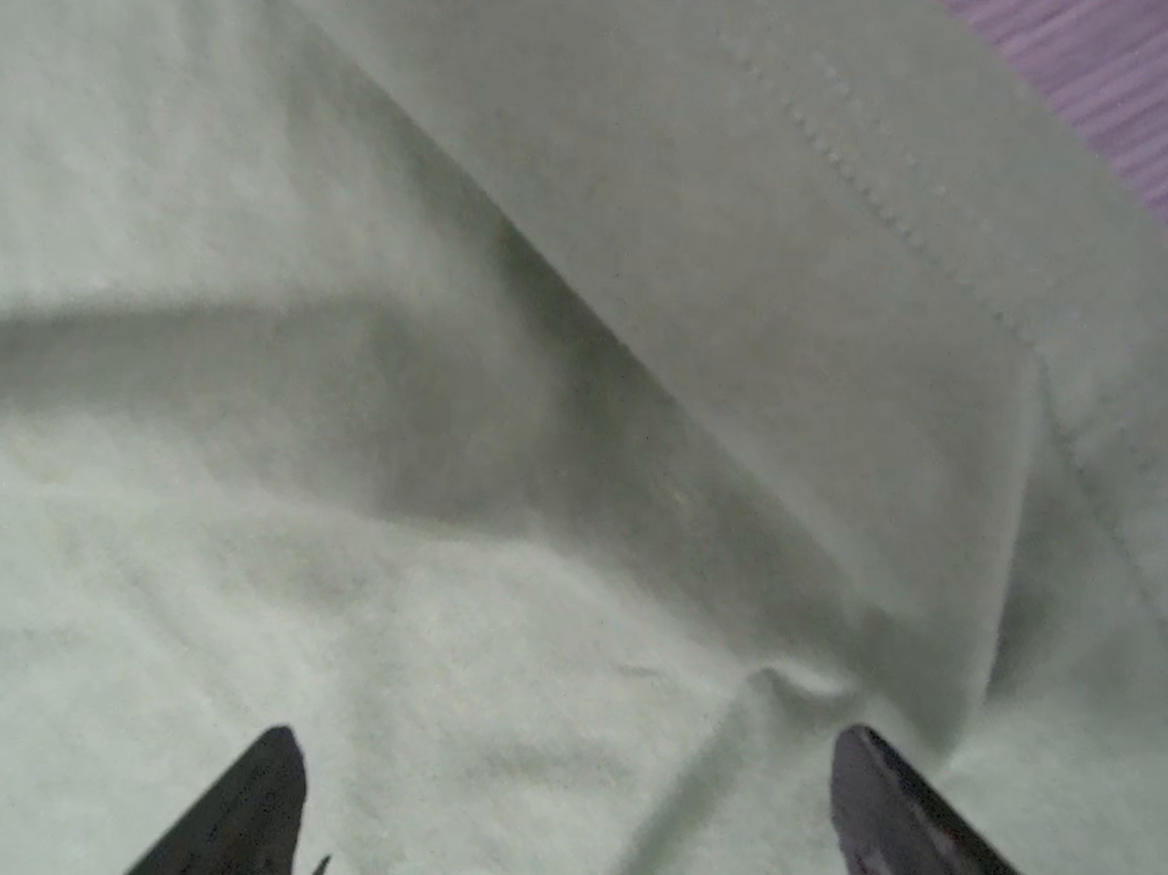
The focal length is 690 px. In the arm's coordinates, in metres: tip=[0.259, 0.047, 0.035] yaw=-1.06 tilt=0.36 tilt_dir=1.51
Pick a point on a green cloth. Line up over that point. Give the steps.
Green cloth: pixel (372, 284)
Spot straight below the gripper: (612, 656)
Offset right in the picture ≈ -0.037 m
Offset up in the picture ≈ 0.056 m
Picture right, in the arm's axes = (cos(yaw), sin(yaw)) = (cos(-1.06), sin(-1.06)) = (0.489, -0.872)
Picture up, in the arm's axes = (-sin(yaw), cos(yaw)) = (0.872, 0.489)
Move = offset right * picture right + offset up * picture up = -0.037 * (0.489, -0.872) + 0.056 * (0.872, 0.489) = (0.031, 0.060) m
New position = tip + move = (0.259, 0.047) + (0.031, 0.060) = (0.290, 0.107) m
Distance to move = sqrt(0.031^2 + 0.060^2) = 0.068 m
Already lined up (within 0.02 m)? 0.068 >= 0.02, so no
